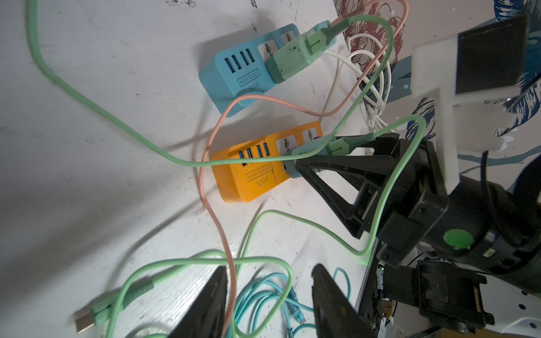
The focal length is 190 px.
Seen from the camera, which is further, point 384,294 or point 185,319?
point 384,294

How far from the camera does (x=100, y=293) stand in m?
0.119

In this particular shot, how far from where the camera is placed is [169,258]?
0.147 meters

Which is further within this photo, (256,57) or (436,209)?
(256,57)

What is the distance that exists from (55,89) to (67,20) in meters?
0.046

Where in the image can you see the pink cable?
[216, 222]

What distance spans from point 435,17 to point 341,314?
1.891 ft

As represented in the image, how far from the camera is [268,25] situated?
0.866 feet

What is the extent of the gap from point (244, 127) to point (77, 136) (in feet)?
0.441

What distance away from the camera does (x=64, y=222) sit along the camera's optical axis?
112mm

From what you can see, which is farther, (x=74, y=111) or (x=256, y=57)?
(x=256, y=57)

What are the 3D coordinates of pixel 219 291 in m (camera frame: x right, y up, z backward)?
(-0.021, -0.049, -0.078)

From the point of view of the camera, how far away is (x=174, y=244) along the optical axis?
0.150m

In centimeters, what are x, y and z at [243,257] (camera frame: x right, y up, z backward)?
(-2.3, -7.7, -16.8)

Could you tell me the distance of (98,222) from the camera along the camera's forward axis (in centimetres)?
12.2

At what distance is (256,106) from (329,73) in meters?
0.223

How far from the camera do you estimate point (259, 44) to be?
0.201 metres

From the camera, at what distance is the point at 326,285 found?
78 millimetres
